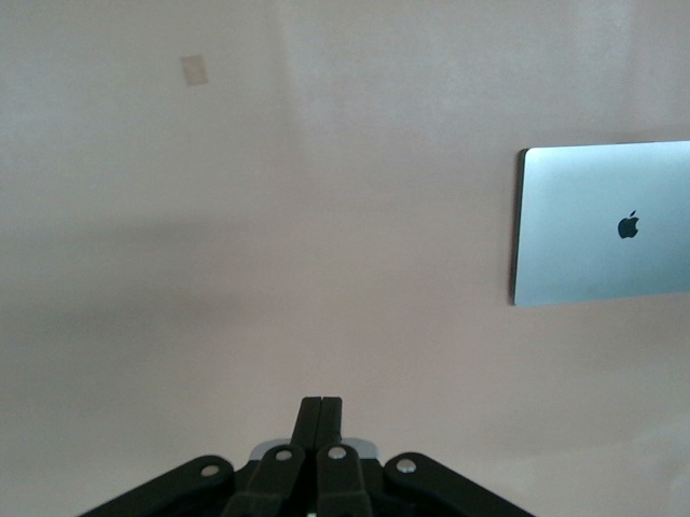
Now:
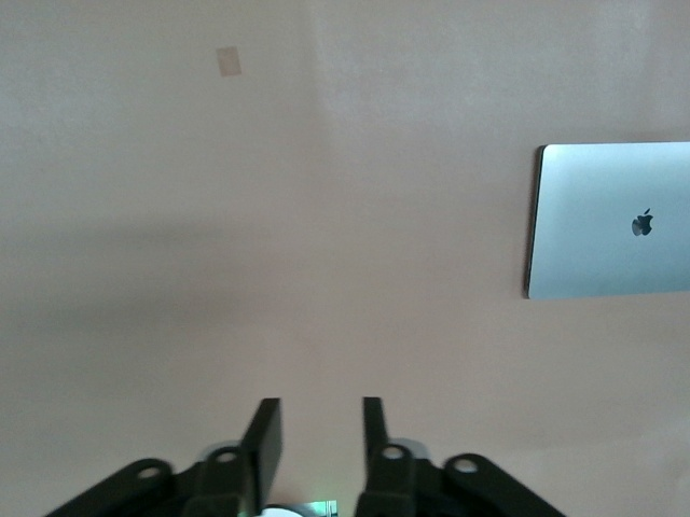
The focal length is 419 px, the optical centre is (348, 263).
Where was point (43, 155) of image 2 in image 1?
[2, 173]
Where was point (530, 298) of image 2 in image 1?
[517, 305]
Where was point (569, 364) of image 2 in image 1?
[558, 370]
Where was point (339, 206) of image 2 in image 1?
[316, 217]
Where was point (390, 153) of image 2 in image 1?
[367, 161]
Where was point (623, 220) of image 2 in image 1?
[609, 223]
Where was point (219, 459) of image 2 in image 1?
on the gripper
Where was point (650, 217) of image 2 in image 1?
[636, 219]
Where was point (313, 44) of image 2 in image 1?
[282, 50]
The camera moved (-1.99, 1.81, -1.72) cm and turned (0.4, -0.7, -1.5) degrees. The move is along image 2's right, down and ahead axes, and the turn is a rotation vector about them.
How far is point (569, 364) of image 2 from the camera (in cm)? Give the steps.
In image 1: (558, 370)
Lens distortion: small
With the camera's turn undone = (558, 370) rotated by (-0.4, 0.7, 1.5) degrees = (562, 379)
Shift in y = 379 - 364 = 15 px
Pixels from centre = 379 - 263 = 116 px
Depth = (focal length * move down - pixels from centre * move ahead) / shift = (419 * 1.81 - 116 * (-1.72)) / 15 = (758.39 - (-199.52)) / 15 = 957.91 / 15 = 63.9 cm
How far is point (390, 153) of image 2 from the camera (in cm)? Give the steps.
In image 1: (367, 161)
Lens distortion: small
With the camera's turn undone = (367, 161) rotated by (-0.4, 0.7, 1.5) degrees = (375, 165)
Shift in x = 375 - 390 = -15 px
Pixels from centre = 375 - 348 = 27 px
Depth = (focal length * move right - pixels from centre * move ahead) / shift = (419 * (-1.99) - 27 * (-1.72)) / (-15) = (-833.81 - (-46.44)) / (-15) = -787.37 / (-15) = 52.5 cm
